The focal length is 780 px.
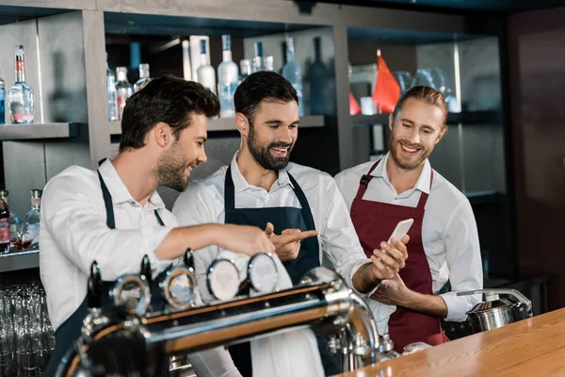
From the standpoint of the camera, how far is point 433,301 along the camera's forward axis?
275 centimetres

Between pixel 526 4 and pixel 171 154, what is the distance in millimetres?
2810

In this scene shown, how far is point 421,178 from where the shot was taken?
2.90 meters

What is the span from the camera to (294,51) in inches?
146

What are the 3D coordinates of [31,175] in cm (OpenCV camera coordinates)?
(-99, -5, 308)

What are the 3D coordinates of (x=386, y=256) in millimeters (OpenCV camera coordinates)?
(295, 193, 2223)

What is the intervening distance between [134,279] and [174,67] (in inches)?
92.5

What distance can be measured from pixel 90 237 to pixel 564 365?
3.46 ft

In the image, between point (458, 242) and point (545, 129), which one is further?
point (545, 129)

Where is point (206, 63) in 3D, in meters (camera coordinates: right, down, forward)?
(-0.34, -0.56, 3.50)

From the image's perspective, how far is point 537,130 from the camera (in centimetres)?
439

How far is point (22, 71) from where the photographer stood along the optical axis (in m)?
2.82

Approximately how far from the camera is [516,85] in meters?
4.44

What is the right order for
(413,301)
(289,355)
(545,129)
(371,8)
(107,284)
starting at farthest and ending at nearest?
(545,129) → (371,8) → (413,301) → (107,284) → (289,355)

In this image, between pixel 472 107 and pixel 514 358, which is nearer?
pixel 514 358

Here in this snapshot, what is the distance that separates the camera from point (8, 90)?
2.99 meters

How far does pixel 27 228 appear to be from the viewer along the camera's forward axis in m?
2.86

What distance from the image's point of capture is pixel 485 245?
14.8 feet

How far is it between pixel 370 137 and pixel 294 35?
0.90 meters

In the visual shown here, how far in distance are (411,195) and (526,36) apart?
6.27ft

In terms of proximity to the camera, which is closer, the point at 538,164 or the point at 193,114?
the point at 193,114

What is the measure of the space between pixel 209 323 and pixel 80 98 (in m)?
1.72

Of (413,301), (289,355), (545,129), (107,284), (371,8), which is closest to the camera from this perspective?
(289,355)
